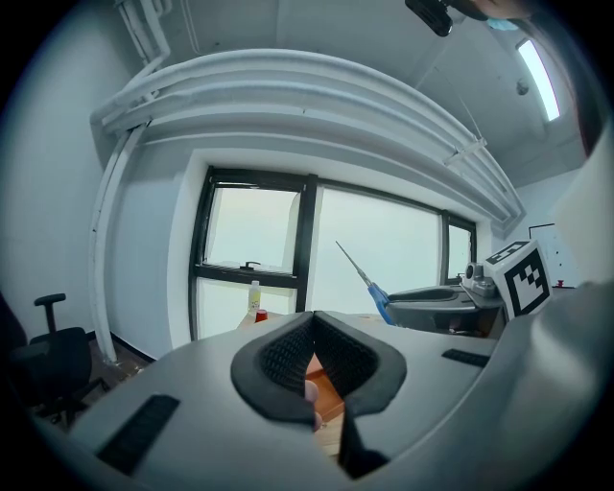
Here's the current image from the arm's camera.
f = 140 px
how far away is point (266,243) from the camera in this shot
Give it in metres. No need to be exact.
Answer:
Around 1.15 m.
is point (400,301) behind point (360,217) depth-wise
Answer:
No.
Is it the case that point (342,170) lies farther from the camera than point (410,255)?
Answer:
No.
